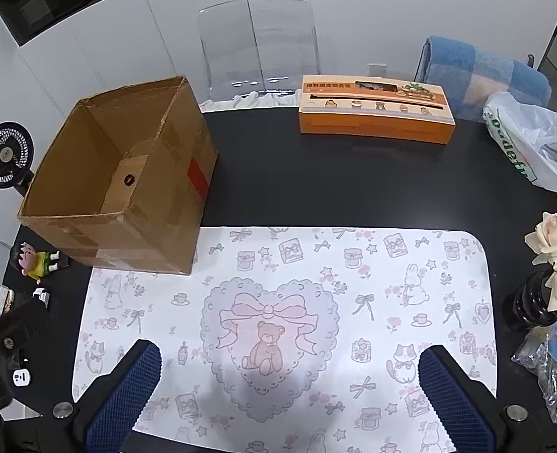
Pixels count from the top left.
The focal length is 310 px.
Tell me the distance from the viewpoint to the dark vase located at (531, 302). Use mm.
364
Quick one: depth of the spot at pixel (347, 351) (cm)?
45.6
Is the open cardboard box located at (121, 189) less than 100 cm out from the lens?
yes
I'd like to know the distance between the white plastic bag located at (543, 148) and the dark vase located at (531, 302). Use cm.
45.9
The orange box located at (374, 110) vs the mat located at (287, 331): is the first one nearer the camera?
no
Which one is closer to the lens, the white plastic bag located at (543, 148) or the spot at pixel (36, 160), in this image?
white plastic bag located at (543, 148)
